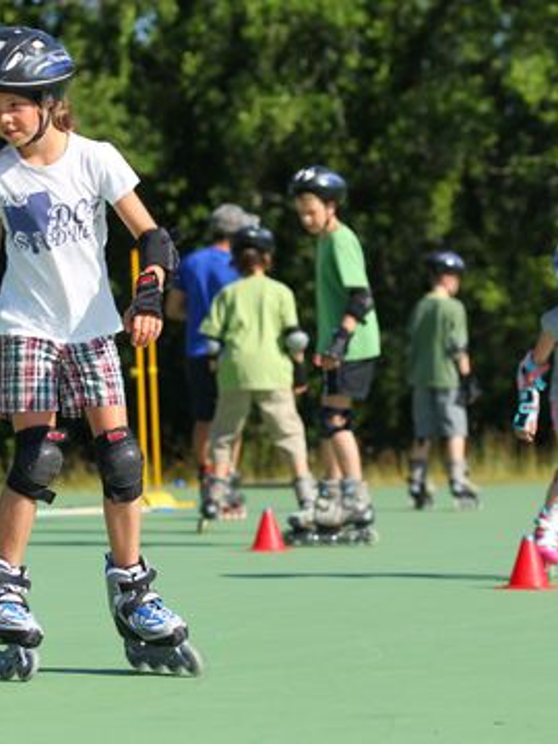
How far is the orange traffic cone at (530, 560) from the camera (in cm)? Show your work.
Opposite edges: (528, 535), (528, 590)
Physical size ≈ 21.0 cm
Size in the image = 590 - 535 = 55 px
Focal length ≈ 2300 px
Distance from the camera = focal length · physical size / size in the image = 2300 · 21.0 / 55 = 878.2 cm
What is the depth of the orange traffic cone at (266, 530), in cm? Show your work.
Opposite edges: (268, 507), (268, 552)
Physical size ≈ 21.7 cm
Size in the image = 552 - 507 = 45 px
Distance from the camera = focal length · physical size / size in the image = 2300 · 21.7 / 45 = 1109.1 cm
